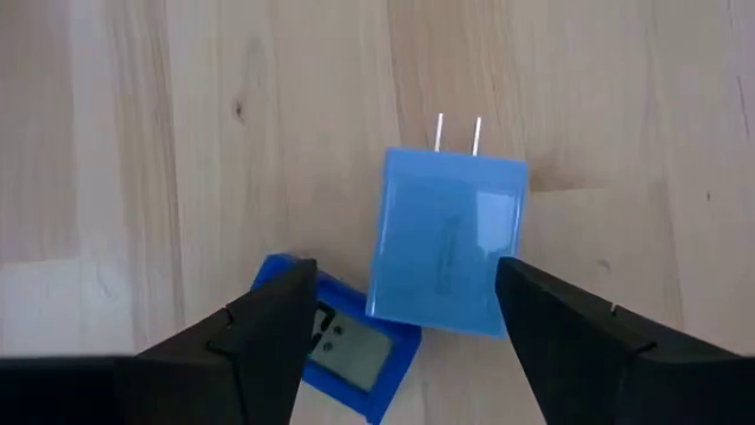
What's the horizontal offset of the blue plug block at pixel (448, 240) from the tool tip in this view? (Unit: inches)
Right by 0.5 inches

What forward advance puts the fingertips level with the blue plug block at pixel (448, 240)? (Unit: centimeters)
1.3 centimeters

